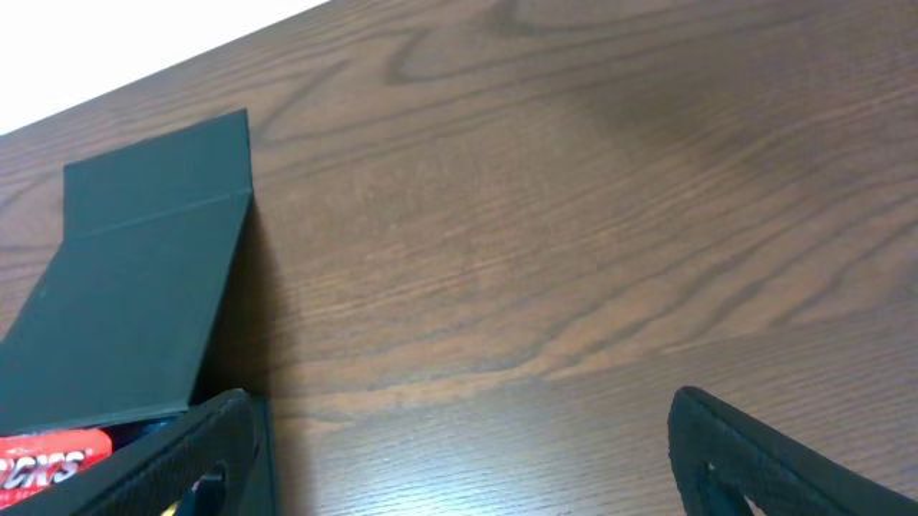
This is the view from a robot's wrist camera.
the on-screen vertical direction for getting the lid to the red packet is down
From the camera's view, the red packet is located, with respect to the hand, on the left.
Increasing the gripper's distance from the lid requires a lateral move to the right.
